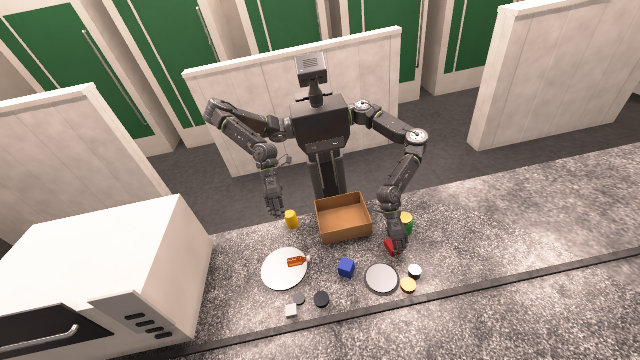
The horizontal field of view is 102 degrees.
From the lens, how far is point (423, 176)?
2.628 metres

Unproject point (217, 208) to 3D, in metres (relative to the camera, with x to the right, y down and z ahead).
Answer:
(-1.069, 0.297, 2.742)

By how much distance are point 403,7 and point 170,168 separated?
3526 mm

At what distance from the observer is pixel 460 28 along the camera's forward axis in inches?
130.75

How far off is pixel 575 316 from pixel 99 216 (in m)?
1.637

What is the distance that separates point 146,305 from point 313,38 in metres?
3.203

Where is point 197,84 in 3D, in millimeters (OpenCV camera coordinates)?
(-1121, -874, 2406)

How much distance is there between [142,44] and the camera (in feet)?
9.656

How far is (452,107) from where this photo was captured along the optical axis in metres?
3.547

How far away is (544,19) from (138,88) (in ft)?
13.825

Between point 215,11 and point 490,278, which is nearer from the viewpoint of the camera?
point 490,278

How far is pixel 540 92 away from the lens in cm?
244.1

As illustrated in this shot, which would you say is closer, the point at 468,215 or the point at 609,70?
the point at 468,215

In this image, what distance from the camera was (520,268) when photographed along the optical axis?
92.3 cm

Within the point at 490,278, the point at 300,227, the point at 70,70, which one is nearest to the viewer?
the point at 490,278

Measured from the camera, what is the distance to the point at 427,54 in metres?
3.809

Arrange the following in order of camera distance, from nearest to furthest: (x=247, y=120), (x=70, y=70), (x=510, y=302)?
(x=510, y=302)
(x=247, y=120)
(x=70, y=70)

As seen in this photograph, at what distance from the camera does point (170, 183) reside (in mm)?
3219

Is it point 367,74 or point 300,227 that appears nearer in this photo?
point 300,227

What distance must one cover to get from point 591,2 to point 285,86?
249.9cm

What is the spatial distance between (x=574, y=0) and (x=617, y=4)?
41.8cm

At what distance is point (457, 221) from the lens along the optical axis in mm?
1110

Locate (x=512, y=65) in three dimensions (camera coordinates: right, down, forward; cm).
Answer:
(163.5, -97.2, 223.2)
